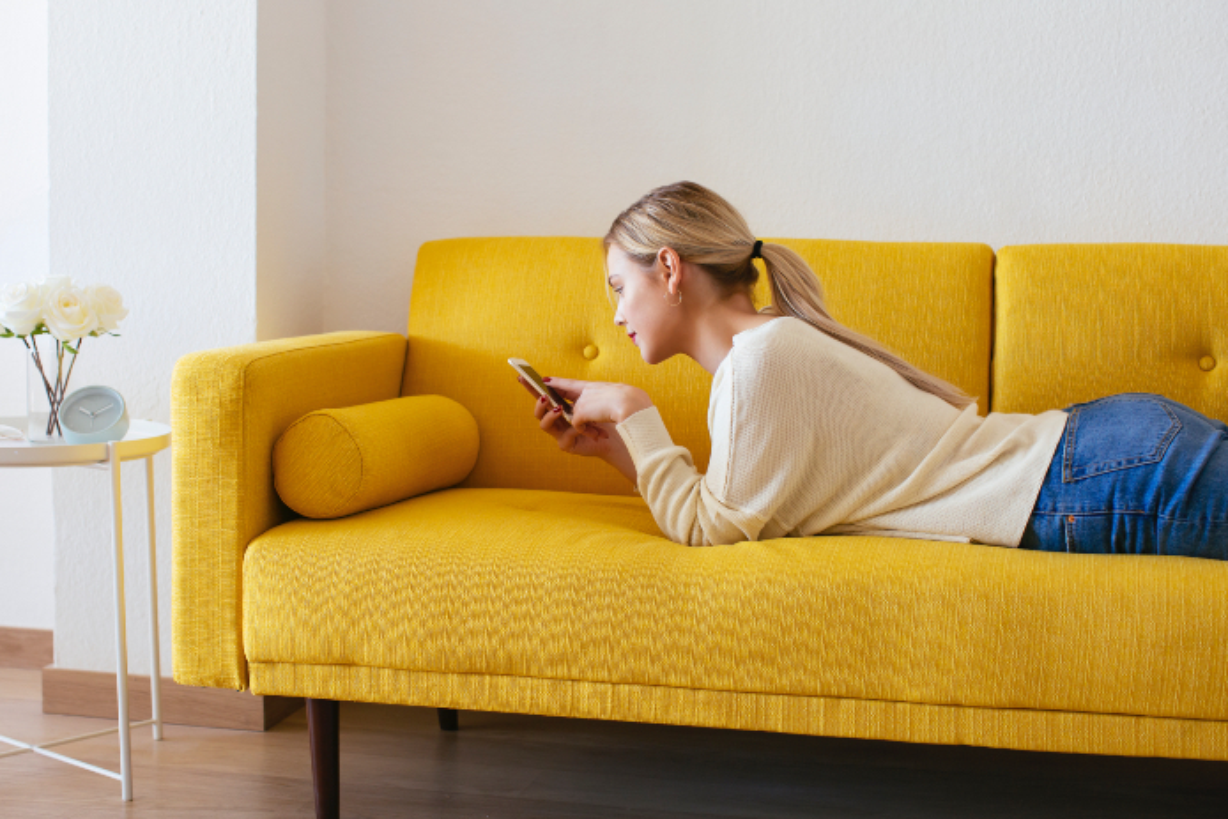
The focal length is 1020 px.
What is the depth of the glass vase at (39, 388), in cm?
156.2
